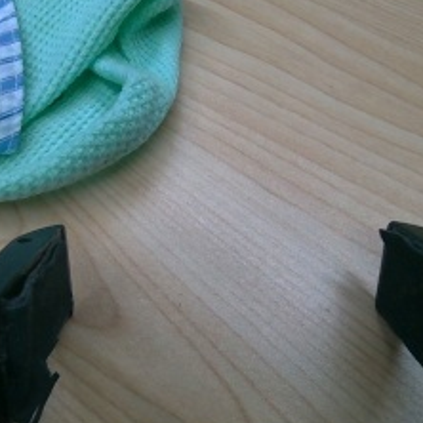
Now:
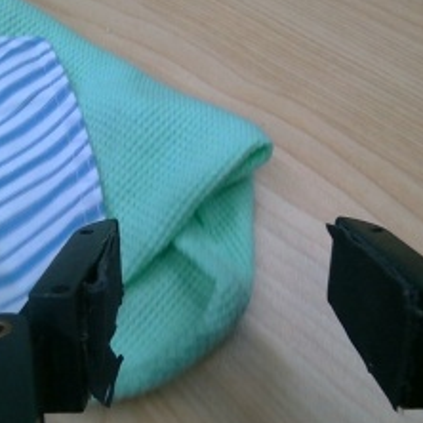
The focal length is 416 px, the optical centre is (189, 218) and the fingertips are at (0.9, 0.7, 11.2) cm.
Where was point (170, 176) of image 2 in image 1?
[84, 5]
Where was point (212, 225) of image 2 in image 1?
[135, 57]
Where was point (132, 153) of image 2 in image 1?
out of view
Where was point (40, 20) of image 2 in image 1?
out of view
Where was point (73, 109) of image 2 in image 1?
out of view
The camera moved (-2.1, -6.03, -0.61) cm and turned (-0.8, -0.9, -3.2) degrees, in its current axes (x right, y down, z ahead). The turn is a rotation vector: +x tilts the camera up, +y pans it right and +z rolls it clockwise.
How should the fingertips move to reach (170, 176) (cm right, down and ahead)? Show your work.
In image 1: (84, 5)
Lens distortion: small
With the camera's turn undone = (84, 5) rotated by (0.8, 0.9, 3.2) degrees = (102, -7)
Shift in y = -7 − 176 = -183 px
Pixels from centre = -7 − 218 = -225 px
Depth = (focal length × move down − pixels from centre × move ahead) / shift = (416 × (-6.03) − (-225) × (-0.61)) / (-183) = (-2508.48 − 137.25) / (-183) = -2645.73 / (-183) = 14.5 cm
Right of the camera = (x − centre x) × depth / focal length = (170 − 189) × 14.5 / 416 = -0.7 cm
Down from the camera = (y − centre y) × depth / focal length = (176 − 218) × 14.5 / 416 = -1.5 cm
From the fingertips = (right, down, depth) − fingertips = (-0.7, -1.5, 14.5) − (0.9, 0.7, 11.2) = (-1.6, -2.2, 3.3) cm
Between the fingers? no
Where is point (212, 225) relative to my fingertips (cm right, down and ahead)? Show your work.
In image 1: (135, 57)
Lens distortion: small
With the camera's turn undone = (135, 57) rotated by (0.8, 0.9, 3.2) degrees = (151, 48)
Shift in y = 48 − 225 = -177 px
Pixels from centre = 48 − 218 = -170 px
Depth = (focal length × move down − pixels from centre × move ahead) / shift = (416 × (-6.03) − (-170) × (-0.61)) / (-177) = (-2508.48 − 103.7) / (-177) = -2612.18 / (-177) = 14.8 cm
Right of the camera = (x − centre x) × depth / focal length = (212 − 189) × 14.8 / 416 = 0.8 cm
Down from the camera = (y − centre y) × depth / focal length = (225 − 218) × 14.8 / 416 = 0.2 cm
From the fingertips = (right, down, depth) − fingertips = (0.8, 0.2, 14.8) − (0.9, 0.7, 11.2) = (-0.1, -0.5, 3.6) cm
Between the fingers? no
